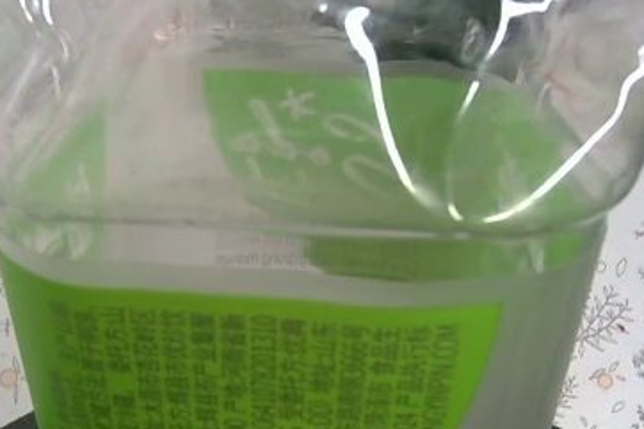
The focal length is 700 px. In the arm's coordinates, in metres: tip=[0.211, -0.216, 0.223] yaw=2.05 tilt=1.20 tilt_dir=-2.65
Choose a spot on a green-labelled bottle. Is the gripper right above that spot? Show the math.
Green-labelled bottle: pixel (289, 378)
Going straight down, the gripper lands at: (287, 359)
Gap right in the image ≈ 0.004 m
Gap up in the image ≈ -0.019 m
Image right, in the arm's axes = (cos(yaw), sin(yaw)) = (cos(2.05), sin(2.05)) = (-0.461, 0.887)
Image up, in the arm's axes = (-sin(yaw), cos(yaw)) = (-0.887, -0.461)
Move = gap right × image right + gap up × image up = 0.004 × (-0.461, 0.887) + (-0.019) × (-0.887, -0.461) = (0.015, 0.012) m
Goal = tip + move = (0.211, -0.216) + (0.015, 0.012) = (0.226, -0.204) m
Distance to move = √(0.015² + 0.012²) = 0.019 m
Lined up (within 0.02 m)? 0.019 < 0.02, so yes
